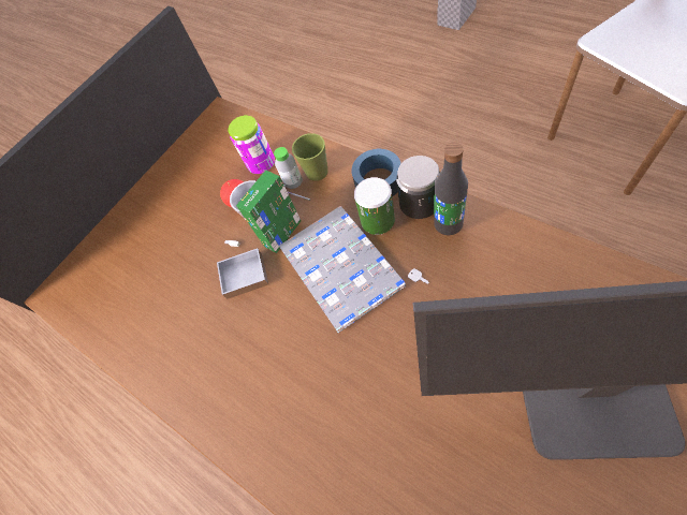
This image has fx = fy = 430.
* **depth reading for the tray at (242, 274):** 945 mm
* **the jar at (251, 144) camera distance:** 981 mm
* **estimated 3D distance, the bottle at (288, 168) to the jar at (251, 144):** 101 mm
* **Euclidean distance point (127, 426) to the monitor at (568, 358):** 1628 mm
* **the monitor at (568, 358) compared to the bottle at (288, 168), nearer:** The monitor
